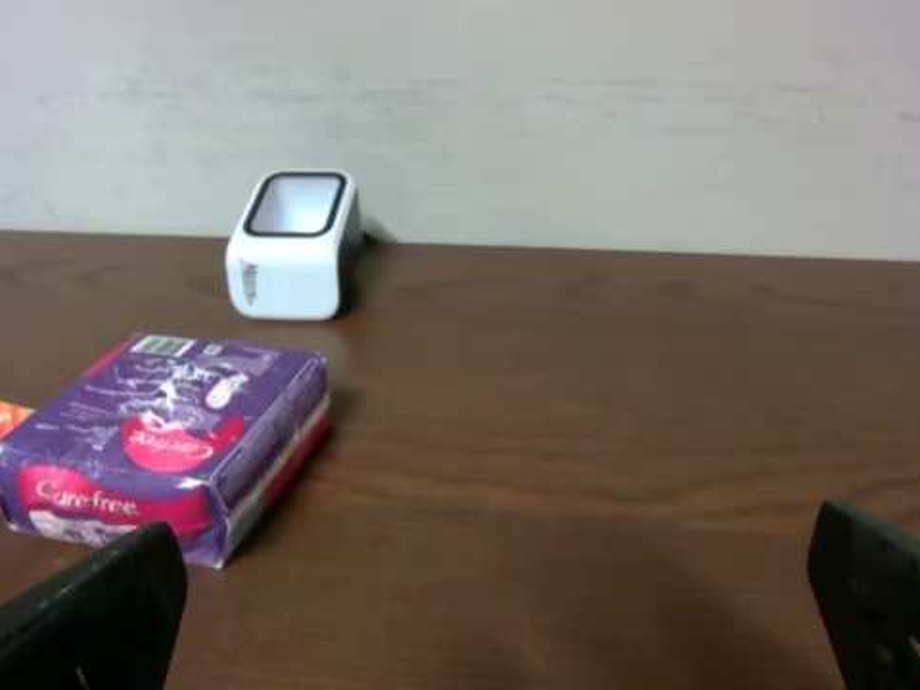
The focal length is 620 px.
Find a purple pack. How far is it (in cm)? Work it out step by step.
Position in the image: (175, 437)
Edge pixels: (30, 417), (298, 466)
Span in pixels = √((298 − 30)² + (466 − 417)²) = 272 px
Actual span ≈ 12.8 cm
Depth = focal length × actual span ÷ span in pixels = 620 × 12.8 ÷ 272 = 29.2 cm
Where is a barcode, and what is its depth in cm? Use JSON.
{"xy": [167, 345], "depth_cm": 34.9}
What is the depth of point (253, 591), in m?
0.280
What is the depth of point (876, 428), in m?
0.371
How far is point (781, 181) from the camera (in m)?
0.552
